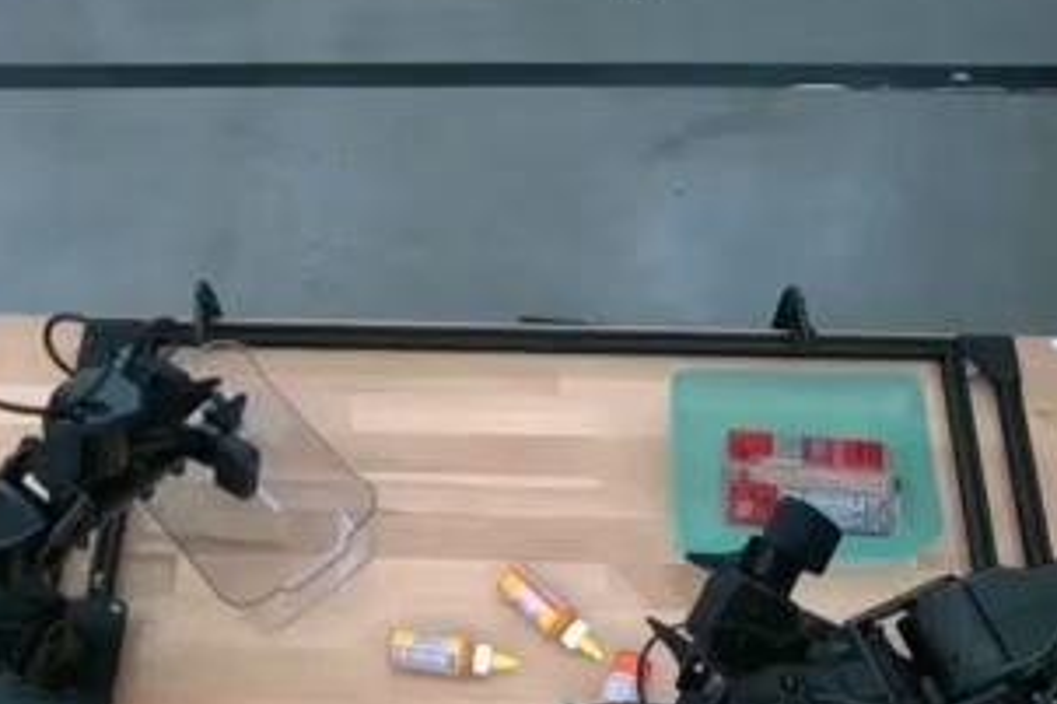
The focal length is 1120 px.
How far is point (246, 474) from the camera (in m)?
0.962
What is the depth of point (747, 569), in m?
0.776
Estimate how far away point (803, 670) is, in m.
0.643
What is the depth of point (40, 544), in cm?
85.6
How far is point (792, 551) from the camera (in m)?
0.752
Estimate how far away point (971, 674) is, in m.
0.631
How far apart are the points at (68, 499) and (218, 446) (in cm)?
13.9
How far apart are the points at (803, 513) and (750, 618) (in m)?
0.091
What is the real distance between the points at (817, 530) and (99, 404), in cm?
54.2
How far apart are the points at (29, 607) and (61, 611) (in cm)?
3.2
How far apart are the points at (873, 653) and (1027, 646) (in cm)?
8.4
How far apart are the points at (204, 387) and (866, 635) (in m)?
0.655
